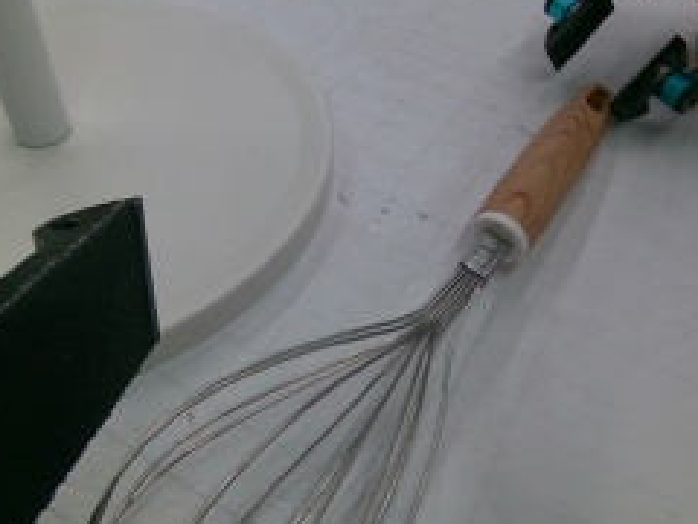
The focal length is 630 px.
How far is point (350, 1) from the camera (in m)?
0.355
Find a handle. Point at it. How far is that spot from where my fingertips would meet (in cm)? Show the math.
Where the fingertips would meet: pixel (446, 234), depth ≈ 11.4 cm
Handle: pixel (530, 190), depth ≈ 21.9 cm
Forward = object depth - fingertip depth = 21.9 - 11.4 = 10.5 cm
Right of the fingertips ≈ 3.8 cm
Down from the fingertips ≈ -0.8 cm
Total distance = √(forward² + right² + down²) = √(10.5² + 3.8² + (-0.8)²) = 11.2 cm
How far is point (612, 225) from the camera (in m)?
0.242
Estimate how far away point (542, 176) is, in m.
0.226
